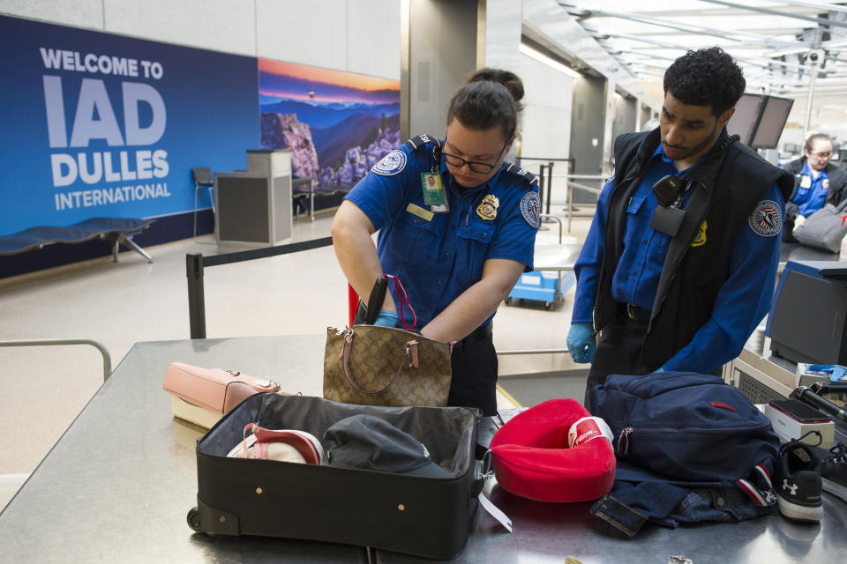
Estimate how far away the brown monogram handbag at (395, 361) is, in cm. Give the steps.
Edges: (323, 362), (451, 371)
Physical size ≈ 27.2 cm
Size in pixels = √((451 - 323)² + (371 - 362)²) = 128 px
Focal length ≈ 640 px
Depth = focal length × physical size / size in pixels = 640 × 27.2 / 128 = 136.0 cm
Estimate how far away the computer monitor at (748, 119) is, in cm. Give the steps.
Edges: (758, 94), (742, 143)
Physical size ≈ 39.6 cm
Size in pixels = √((758 - 742)² + (143 - 94)²) = 52 px
Depth = focal length × physical size / size in pixels = 640 × 39.6 / 52 = 487.4 cm
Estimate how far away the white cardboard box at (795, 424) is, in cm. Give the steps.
Edges: (764, 414), (835, 426)
Physical size ≈ 15.7 cm
Size in pixels = √((835 - 764)² + (426 - 414)²) = 72 px
Depth = focal length × physical size / size in pixels = 640 × 15.7 / 72 = 139.6 cm
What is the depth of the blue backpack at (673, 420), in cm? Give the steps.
Edges: (592, 414), (765, 415)
Physical size ≈ 33.2 cm
Size in pixels = √((765 - 592)² + (415 - 414)²) = 173 px
Depth = focal length × physical size / size in pixels = 640 × 33.2 / 173 = 122.8 cm
